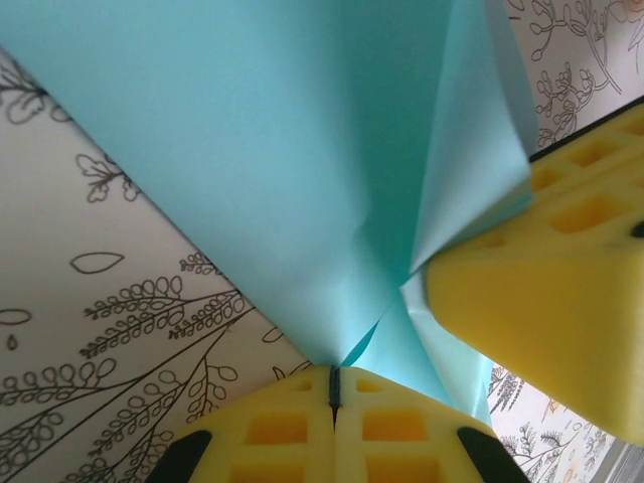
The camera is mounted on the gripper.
distance from camera to the plane at 303,151:
77 mm
distance between the spot at pixel 405,185 and the spot at pixel 218,242:
46 mm
Euclidean distance the spot at pixel 244,285 to the plane at 303,151:
29 mm
range to the spot at pixel 405,185:
93 mm
distance from camera to the spot at pixel 624,194:
61 mm
the spot at pixel 232,388 depth from viewpoint:
79 mm
camera depth of the spot at pixel 390,35:
83 mm
measured depth of the spot at pixel 116,280:
63 mm
